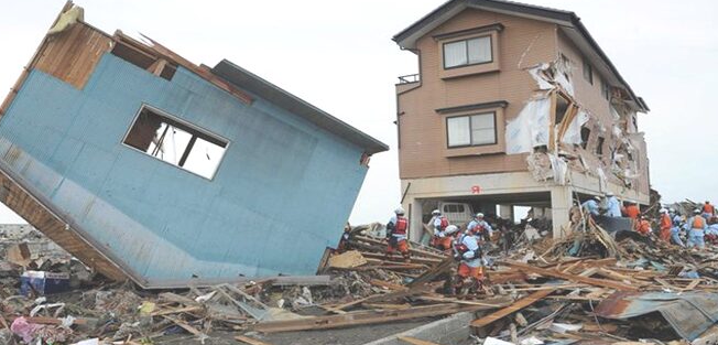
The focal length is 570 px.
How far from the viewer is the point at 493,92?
22.2m

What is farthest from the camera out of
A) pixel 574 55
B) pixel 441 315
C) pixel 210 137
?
pixel 574 55

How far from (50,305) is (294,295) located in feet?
13.5

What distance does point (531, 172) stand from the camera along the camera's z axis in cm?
2131

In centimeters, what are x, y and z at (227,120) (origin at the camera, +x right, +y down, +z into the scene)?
(-259, -102, 1132)

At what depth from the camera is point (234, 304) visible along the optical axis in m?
9.47

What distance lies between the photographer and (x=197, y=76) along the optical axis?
11048 millimetres

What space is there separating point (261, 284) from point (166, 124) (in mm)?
3740

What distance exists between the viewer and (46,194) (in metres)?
9.89

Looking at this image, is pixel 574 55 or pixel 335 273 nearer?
pixel 335 273

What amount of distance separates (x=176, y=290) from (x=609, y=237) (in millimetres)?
12206

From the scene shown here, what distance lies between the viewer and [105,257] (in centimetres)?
973

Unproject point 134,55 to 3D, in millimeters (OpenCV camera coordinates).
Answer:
(-4171, -2173, 10701)

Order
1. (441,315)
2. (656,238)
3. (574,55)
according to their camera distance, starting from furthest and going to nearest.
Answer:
1. (574,55)
2. (656,238)
3. (441,315)

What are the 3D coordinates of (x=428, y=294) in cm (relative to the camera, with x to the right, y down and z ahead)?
(130, 227, 1065)

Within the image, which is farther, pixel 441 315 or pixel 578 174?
pixel 578 174

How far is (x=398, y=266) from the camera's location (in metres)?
13.5

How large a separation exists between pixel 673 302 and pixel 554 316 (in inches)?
70.6

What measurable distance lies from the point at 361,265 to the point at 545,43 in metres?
13.1

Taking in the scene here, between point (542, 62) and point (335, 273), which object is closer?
point (335, 273)

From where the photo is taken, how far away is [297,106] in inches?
455

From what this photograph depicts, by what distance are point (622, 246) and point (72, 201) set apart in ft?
47.9

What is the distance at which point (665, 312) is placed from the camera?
7.86 metres
